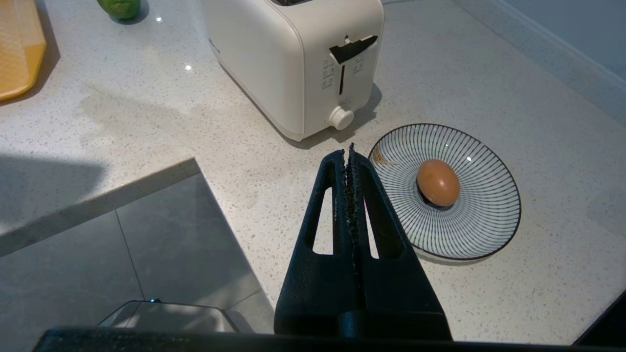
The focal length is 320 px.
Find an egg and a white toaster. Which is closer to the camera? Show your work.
Egg: at (437, 182), depth ≈ 35.9 cm
White toaster: at (293, 59), depth ≈ 29.4 cm
Comparison: 29.4 < 35.9
Answer: white toaster
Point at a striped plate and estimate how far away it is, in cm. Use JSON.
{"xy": [480, 229], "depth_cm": 36.3}
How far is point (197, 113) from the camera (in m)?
0.434
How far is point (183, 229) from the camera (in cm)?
123.7
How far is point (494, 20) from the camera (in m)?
0.600
